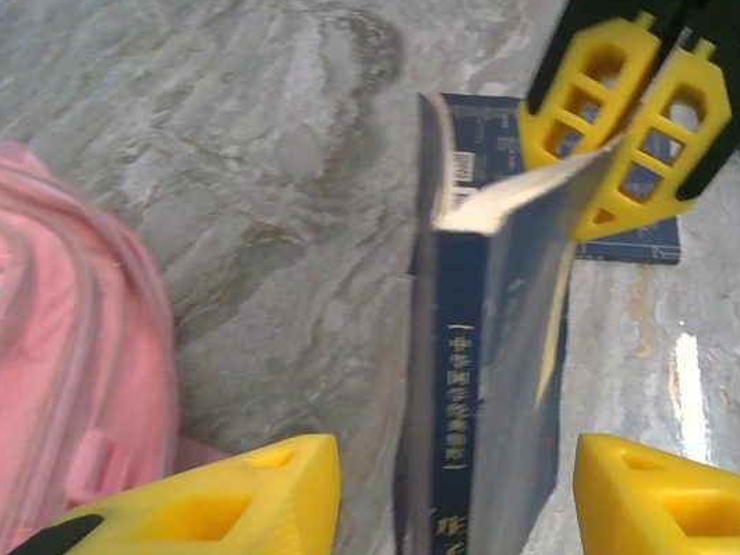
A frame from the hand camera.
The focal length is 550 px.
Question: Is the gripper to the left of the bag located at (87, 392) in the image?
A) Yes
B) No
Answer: B) No

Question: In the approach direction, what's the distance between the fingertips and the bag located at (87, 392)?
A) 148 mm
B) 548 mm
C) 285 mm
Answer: A) 148 mm

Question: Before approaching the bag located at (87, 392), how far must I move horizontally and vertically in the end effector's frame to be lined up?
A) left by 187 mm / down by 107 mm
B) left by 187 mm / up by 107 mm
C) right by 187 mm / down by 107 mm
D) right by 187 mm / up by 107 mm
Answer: A) left by 187 mm / down by 107 mm

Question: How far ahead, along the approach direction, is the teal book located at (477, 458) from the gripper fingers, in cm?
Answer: 0.7 cm.

